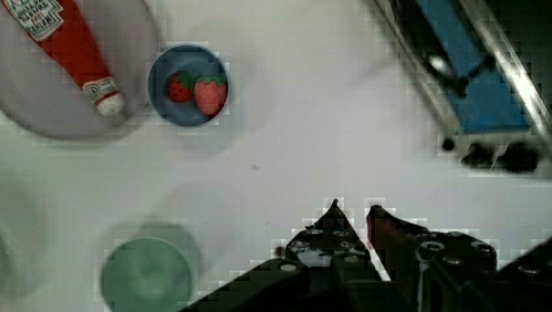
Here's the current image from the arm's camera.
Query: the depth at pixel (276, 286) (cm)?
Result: Maybe 9.7 cm.
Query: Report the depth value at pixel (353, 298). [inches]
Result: About 3.2 in from the camera.
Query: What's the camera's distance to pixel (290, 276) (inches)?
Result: Around 4.1 in.
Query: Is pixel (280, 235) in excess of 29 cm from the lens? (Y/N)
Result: Y.
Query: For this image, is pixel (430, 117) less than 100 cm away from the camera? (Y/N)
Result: Y.
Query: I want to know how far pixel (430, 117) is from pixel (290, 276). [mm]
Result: That's roughly 522 mm.
